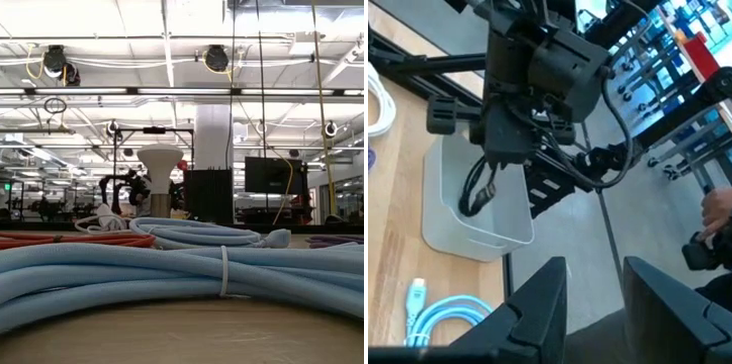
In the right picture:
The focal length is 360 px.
1. distance left right from fingers to the tray at (446, 207)?
About 15cm left, I think.
2. What advance is still needed to bring the fingertips level with the tray at (446, 207)?
Approx. 32cm.
